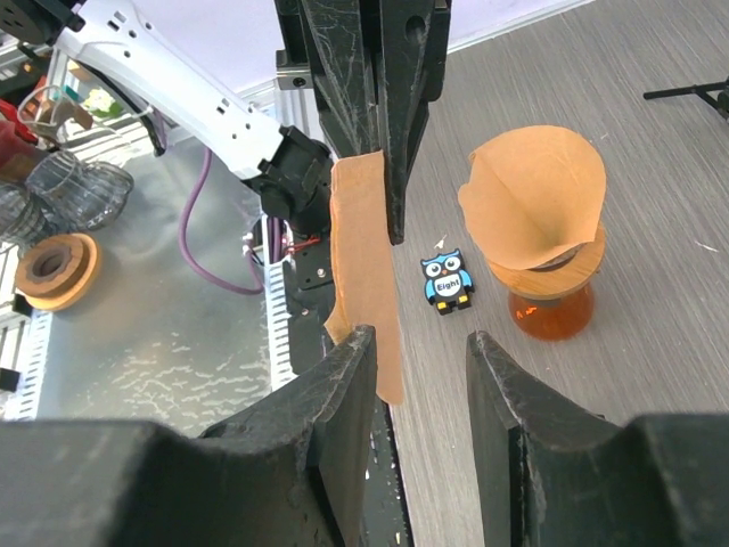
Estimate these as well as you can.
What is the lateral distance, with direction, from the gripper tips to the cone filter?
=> Compared with the fingertips, the cone filter sits off to the side by 88 mm to the right.
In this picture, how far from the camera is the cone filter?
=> The cone filter has a depth from the camera of 398 mm.
